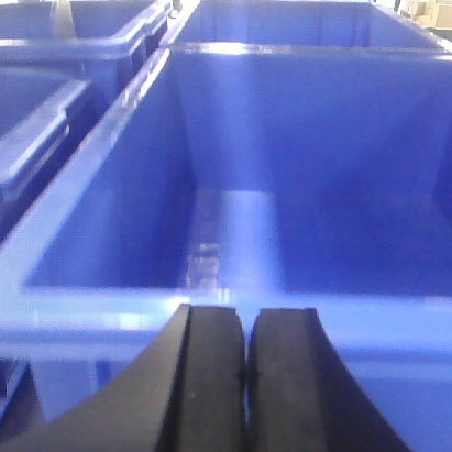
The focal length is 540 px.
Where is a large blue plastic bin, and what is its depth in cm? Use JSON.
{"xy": [271, 22], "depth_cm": 103.2}
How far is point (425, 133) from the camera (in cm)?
62.6
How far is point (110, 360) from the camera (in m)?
0.198
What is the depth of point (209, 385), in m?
0.091
